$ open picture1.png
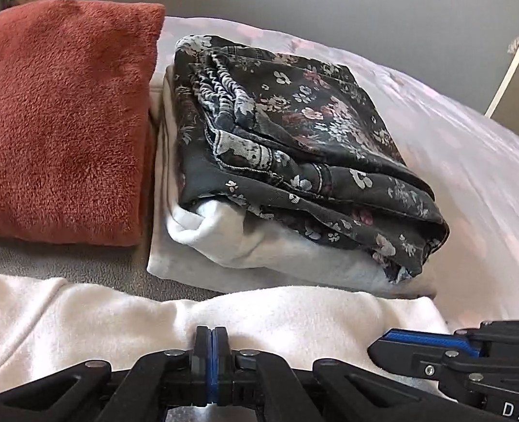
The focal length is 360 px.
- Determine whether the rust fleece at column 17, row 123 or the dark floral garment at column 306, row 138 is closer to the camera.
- The rust fleece, by the look of it.
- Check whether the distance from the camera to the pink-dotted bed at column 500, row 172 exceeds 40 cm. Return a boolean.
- true
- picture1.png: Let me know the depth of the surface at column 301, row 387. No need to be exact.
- The depth is 8 cm.
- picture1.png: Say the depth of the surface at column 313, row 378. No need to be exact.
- Depth: 9 cm.
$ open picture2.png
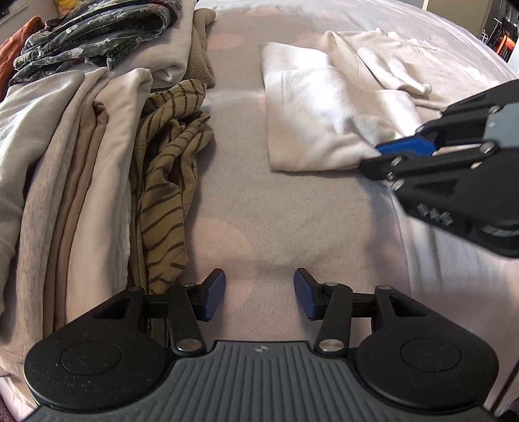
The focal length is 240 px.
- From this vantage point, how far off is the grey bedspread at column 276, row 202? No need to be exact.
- It's roughly 18 cm from the lens.
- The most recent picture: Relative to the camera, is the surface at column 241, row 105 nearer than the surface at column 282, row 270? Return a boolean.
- false
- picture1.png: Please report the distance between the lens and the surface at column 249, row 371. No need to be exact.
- Depth: 10 cm.
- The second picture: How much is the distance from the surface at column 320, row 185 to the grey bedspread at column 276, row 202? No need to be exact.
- It's about 4 cm.
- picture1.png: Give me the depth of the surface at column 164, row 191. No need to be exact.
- About 23 cm.
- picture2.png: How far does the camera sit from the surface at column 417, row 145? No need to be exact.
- Close to 14 cm.
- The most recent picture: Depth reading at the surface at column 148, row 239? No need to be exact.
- The depth is 14 cm.
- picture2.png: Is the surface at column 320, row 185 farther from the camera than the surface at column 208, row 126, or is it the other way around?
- It's the surface at column 208, row 126.
